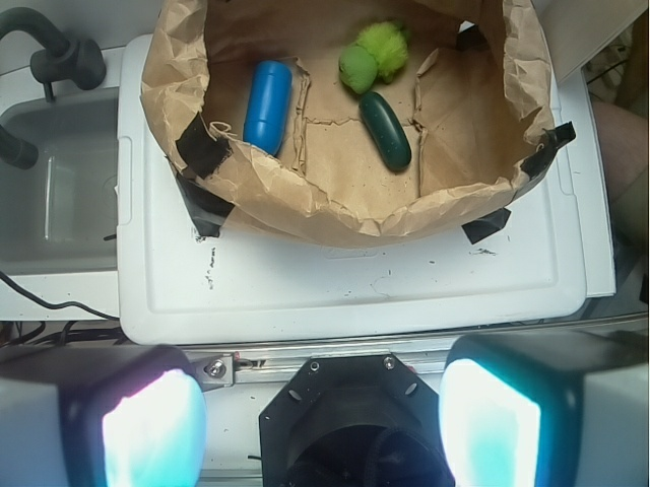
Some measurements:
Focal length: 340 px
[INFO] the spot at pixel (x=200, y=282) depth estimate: 11 in
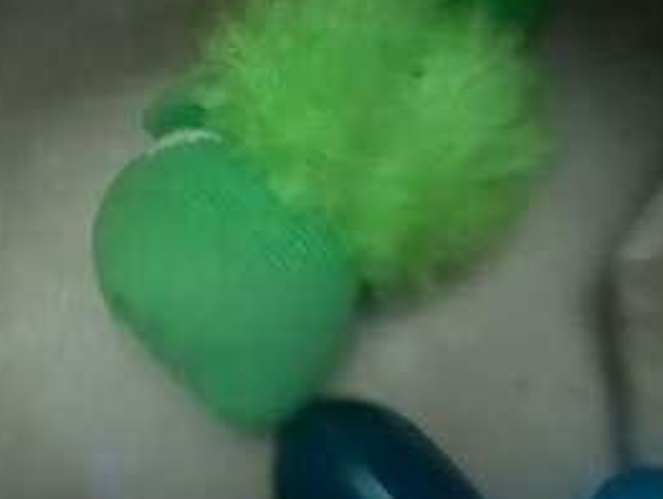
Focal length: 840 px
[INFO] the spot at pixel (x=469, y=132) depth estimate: 4 in
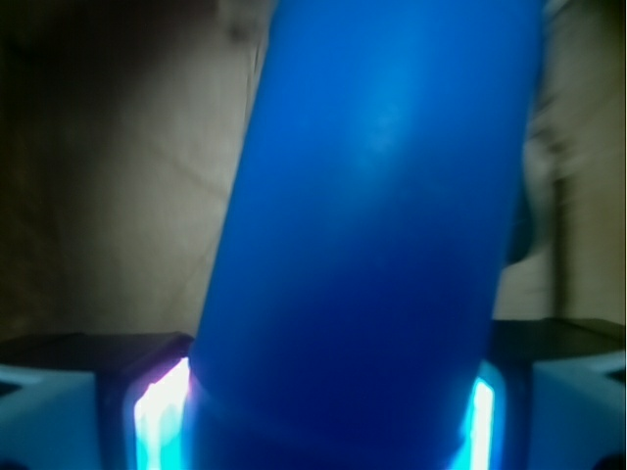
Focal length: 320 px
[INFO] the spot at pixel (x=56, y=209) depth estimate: 5 in
